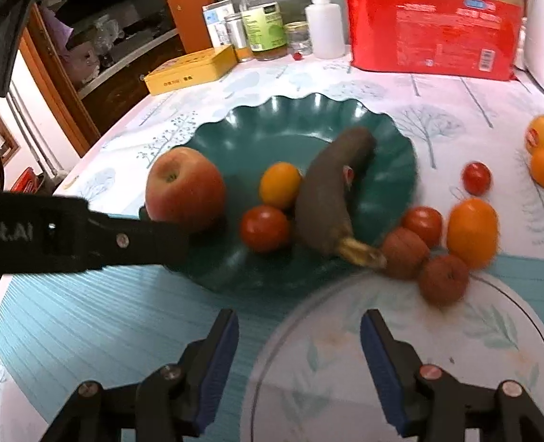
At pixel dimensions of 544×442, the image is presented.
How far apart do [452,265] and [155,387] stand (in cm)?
15.7

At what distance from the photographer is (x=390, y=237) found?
0.164 metres

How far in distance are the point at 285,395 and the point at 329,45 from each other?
526mm

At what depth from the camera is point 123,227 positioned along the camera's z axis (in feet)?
0.314

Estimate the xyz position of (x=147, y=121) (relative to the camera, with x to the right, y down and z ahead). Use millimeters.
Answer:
(-222, -176, 461)

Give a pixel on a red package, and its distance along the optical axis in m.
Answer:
[434,32], 0.303 m

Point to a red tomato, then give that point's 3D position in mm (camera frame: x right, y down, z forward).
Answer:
(265, 228), at (-4, 5, 191)

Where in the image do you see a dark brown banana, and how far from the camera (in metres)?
[329,194], 0.185 metres

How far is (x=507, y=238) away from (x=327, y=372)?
0.167m

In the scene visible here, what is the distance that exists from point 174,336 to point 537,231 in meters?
0.293

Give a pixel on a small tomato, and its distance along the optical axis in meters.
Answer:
(476,178), 0.189 meters

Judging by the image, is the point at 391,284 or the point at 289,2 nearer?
the point at 391,284

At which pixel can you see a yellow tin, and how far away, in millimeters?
[191, 70], 502 millimeters

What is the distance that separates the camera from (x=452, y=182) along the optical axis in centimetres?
21.5

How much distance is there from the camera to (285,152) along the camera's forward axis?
28.1 cm

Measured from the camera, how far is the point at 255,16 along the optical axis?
1.487 feet

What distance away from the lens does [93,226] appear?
0.079m

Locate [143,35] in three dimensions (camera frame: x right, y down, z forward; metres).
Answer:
(-0.794, -1.120, 1.368)

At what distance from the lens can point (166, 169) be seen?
211mm

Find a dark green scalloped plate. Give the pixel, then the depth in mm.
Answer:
(298,118), 306 mm

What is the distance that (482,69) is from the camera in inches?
12.80

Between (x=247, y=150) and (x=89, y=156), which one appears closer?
(x=247, y=150)

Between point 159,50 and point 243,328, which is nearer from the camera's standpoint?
point 243,328
